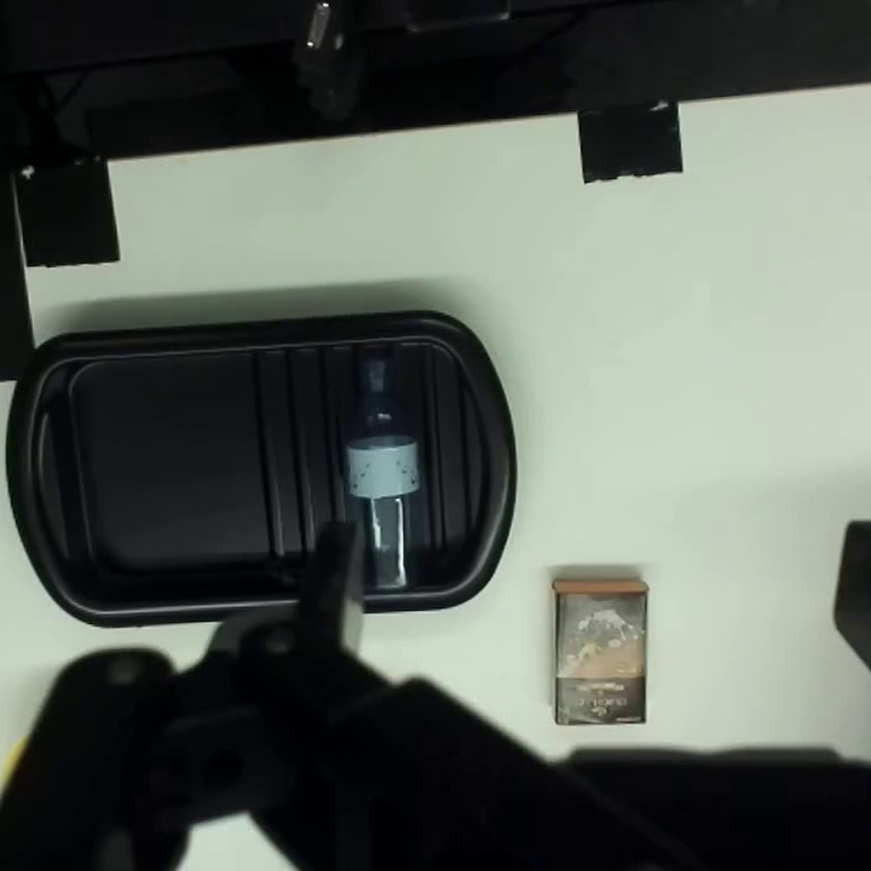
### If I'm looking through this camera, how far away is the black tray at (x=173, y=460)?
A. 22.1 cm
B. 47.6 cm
B

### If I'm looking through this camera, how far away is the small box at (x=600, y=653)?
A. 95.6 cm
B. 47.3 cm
B

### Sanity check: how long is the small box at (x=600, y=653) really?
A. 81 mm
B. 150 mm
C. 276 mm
A

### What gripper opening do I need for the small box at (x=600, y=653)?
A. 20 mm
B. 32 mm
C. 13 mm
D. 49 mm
D

